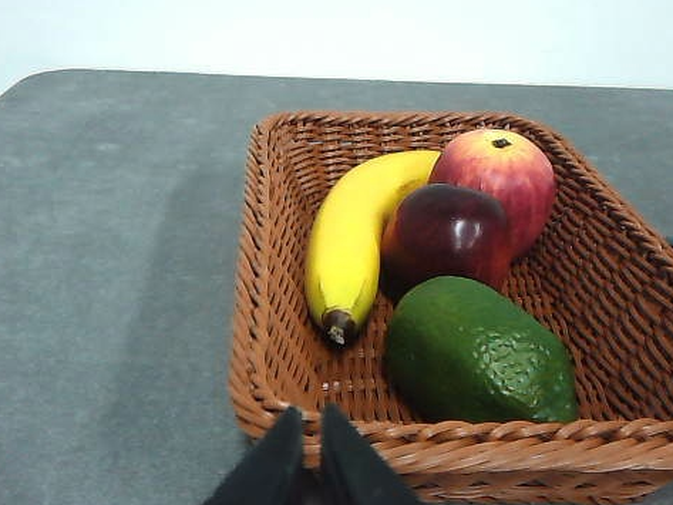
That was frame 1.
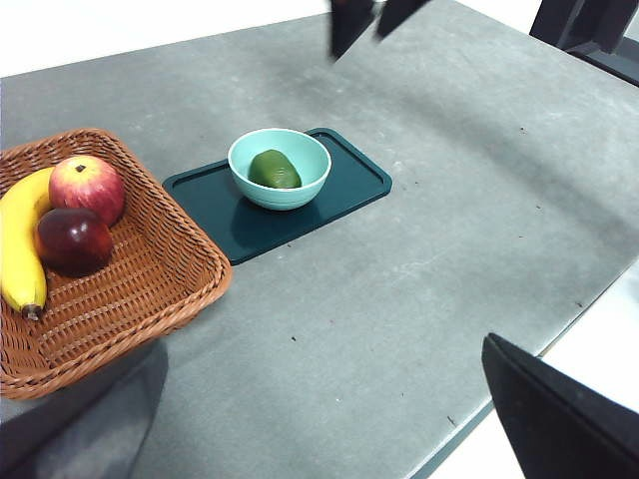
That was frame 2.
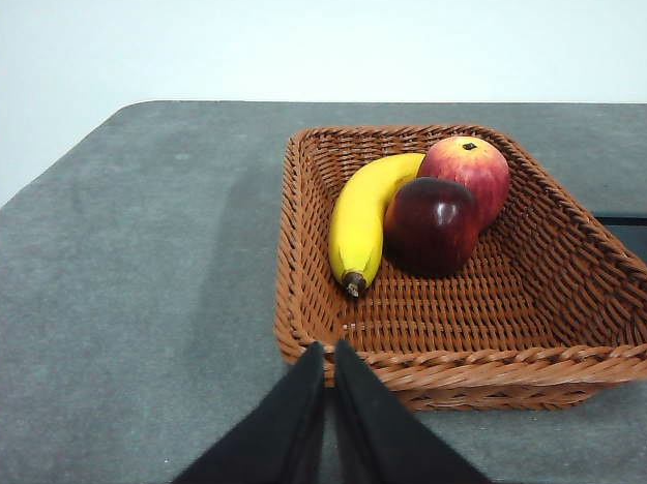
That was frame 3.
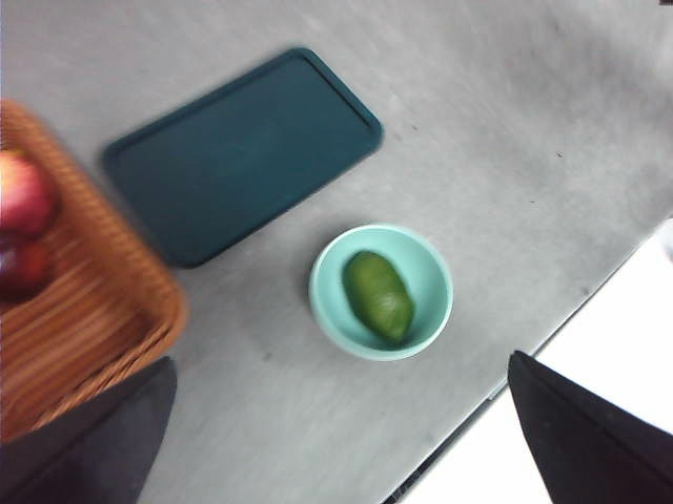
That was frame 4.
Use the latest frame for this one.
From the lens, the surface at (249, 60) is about 55 cm away.
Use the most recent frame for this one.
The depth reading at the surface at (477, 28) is 61 cm.
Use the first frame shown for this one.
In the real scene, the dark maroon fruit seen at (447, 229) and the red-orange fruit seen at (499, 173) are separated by 6 cm, point to point.
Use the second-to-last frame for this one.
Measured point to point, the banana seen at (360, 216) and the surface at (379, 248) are 3 cm apart.
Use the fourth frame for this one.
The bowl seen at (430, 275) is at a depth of 43 cm.
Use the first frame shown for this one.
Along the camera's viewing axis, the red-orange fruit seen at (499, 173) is 34 cm out.
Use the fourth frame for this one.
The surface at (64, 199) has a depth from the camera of 42 cm.
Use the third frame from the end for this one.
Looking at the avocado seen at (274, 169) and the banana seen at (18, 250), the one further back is the avocado.
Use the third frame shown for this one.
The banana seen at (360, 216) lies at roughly 31 cm from the camera.
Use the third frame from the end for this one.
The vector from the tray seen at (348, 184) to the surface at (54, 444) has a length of 54 cm.
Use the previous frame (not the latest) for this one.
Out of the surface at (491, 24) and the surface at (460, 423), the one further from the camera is the surface at (491, 24).
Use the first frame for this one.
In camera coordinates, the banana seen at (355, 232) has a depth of 32 cm.
